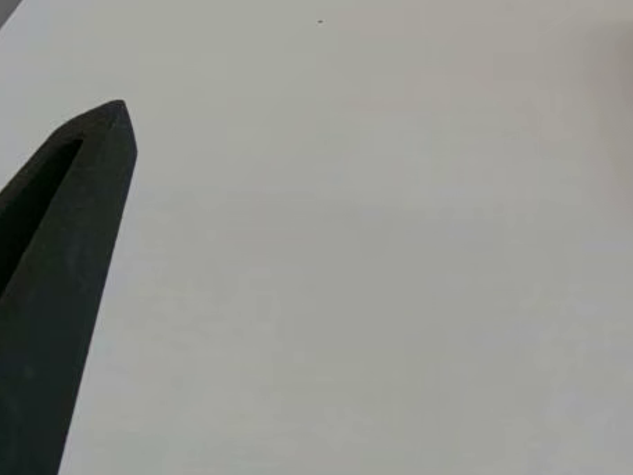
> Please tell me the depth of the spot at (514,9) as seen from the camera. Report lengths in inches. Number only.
21.1
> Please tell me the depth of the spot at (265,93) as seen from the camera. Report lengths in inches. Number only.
18.4
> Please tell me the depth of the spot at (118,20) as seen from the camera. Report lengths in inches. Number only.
20.4
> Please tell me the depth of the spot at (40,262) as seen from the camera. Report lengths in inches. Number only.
3.7
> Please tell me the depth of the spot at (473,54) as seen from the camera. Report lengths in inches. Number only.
19.6
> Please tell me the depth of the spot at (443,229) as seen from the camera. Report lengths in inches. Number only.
15.7
